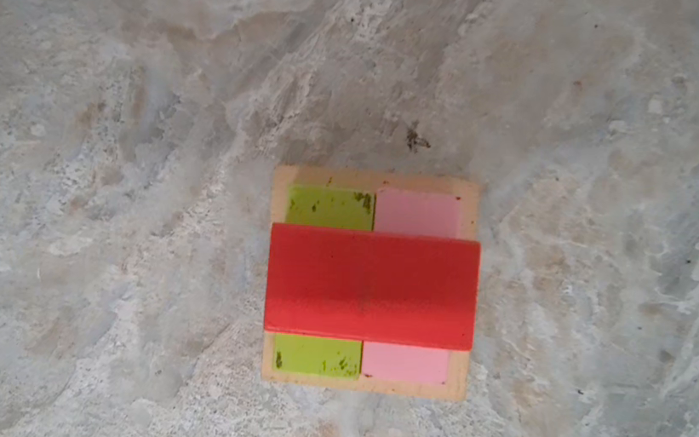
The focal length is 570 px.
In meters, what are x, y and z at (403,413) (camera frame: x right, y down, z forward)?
(0.020, 0.071, 0.223)

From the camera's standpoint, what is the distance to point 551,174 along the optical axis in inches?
8.96

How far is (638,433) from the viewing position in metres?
0.227

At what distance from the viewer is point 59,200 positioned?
219 mm

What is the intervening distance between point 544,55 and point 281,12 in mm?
103

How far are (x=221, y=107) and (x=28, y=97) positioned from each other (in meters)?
0.077

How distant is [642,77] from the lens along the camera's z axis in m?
0.230

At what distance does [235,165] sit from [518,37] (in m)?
0.119

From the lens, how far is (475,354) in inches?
8.84

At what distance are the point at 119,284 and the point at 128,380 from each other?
0.035m

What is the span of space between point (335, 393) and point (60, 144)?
0.468 feet

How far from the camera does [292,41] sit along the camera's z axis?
0.225m

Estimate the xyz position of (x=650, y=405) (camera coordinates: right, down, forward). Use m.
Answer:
(0.115, 0.068, 0.227)

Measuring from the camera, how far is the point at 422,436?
0.223 meters

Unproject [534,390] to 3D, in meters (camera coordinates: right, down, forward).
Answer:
(0.070, 0.063, 0.225)

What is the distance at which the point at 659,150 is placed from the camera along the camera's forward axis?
23.0 cm

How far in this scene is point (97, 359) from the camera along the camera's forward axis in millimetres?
218

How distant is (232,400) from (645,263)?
0.549 feet
